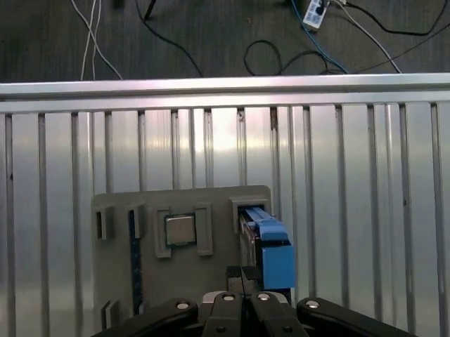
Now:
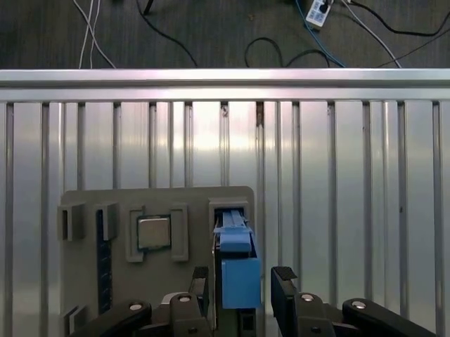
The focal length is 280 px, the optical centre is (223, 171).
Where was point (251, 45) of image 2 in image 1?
[250, 48]
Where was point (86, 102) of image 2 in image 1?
[113, 110]
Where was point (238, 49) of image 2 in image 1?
[237, 52]
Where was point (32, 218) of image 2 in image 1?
[65, 220]
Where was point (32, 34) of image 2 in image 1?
[35, 42]
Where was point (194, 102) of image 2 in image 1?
[213, 109]
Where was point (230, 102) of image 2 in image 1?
[246, 108]
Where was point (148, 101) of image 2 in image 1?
[170, 109]
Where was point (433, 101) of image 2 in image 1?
[431, 103]
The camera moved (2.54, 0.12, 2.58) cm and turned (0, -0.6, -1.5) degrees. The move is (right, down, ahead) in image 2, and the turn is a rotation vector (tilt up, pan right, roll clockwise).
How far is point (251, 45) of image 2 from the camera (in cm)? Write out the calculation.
Match in image 1: (250, 48)
Lens distortion: small
Corrected for the turn = (250, 48) rotated by (0, 0.6, 1.5) degrees = (256, 49)
Parallax in x = 256 - 251 = 5 px, too small to triangulate
Depth ≈ 116.4 cm
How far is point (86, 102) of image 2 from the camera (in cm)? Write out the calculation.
Match in image 1: (113, 110)
Lens distortion: small
Corrected for the turn = (113, 110) rotated by (0, 0.6, 1.5) degrees = (118, 107)
Parallax in x = 118 - 86 = 32 px
Pixels from centre = 118 - 223 = -105 px
Depth = (focal length * move right - pixels from centre * move ahead) / parallax = (280 * 2.54 - (-105) * 2.58) / 32 = (711.2 - (-270.9)) / 32 = 982.1 / 32 = 30.7 cm
